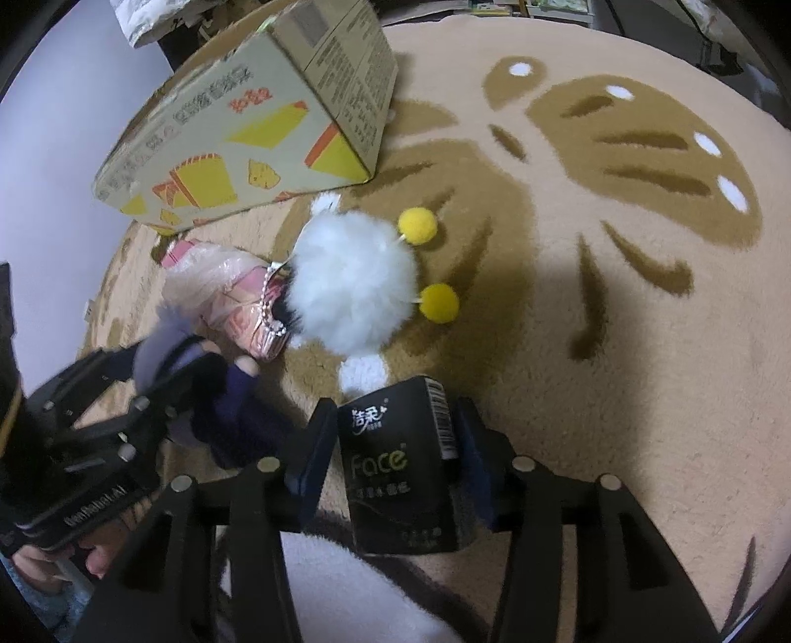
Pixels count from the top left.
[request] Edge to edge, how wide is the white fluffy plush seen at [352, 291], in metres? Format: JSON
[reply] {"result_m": 0.054}
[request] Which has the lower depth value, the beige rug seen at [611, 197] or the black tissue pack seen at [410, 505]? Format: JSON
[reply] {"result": "black tissue pack"}
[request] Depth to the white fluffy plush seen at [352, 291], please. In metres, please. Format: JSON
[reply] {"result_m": 0.105}
